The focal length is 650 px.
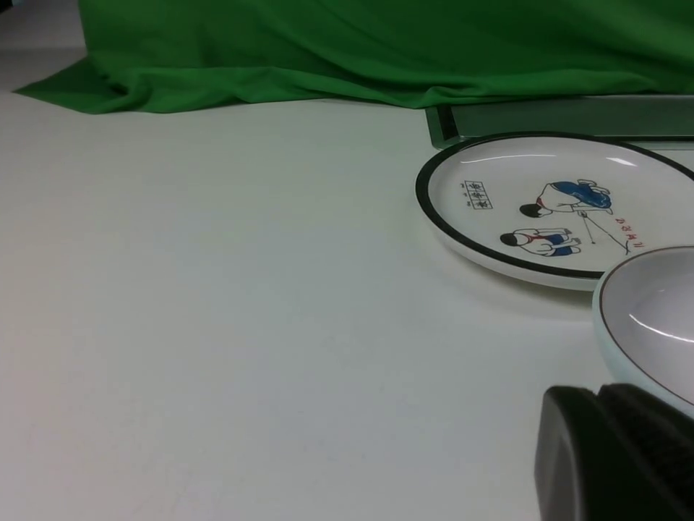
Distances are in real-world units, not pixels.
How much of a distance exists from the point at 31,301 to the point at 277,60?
34.1 centimetres

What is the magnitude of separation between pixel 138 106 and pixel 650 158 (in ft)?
1.401

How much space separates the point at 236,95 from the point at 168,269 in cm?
26.3

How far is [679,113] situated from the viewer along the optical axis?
57.4 centimetres

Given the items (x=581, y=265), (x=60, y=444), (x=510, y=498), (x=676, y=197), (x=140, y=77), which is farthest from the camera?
(x=140, y=77)

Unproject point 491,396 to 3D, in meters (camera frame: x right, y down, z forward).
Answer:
(0.067, 0.063, 0.303)

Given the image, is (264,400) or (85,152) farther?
(85,152)

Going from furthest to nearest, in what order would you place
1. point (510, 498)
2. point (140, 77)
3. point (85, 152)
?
point (140, 77), point (85, 152), point (510, 498)

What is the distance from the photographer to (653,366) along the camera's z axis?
0.318 metres

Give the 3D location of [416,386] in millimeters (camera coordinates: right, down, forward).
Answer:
(33, 60, 308)

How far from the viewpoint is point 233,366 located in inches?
12.61

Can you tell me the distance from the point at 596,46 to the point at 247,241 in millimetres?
385

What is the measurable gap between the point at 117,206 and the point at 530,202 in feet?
0.929

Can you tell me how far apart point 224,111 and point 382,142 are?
6.17 inches

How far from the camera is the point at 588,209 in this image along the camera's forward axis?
0.431 meters

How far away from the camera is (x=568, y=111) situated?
578 millimetres

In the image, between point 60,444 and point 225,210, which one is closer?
point 60,444

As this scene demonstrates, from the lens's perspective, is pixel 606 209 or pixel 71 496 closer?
pixel 71 496

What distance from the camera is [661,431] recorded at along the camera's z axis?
0.099m

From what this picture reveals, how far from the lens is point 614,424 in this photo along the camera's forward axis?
0.100m

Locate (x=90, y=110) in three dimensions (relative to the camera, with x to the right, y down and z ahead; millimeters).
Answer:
(-231, -135, 591)

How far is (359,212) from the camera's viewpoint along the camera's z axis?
44.5cm

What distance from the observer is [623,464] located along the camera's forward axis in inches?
3.59
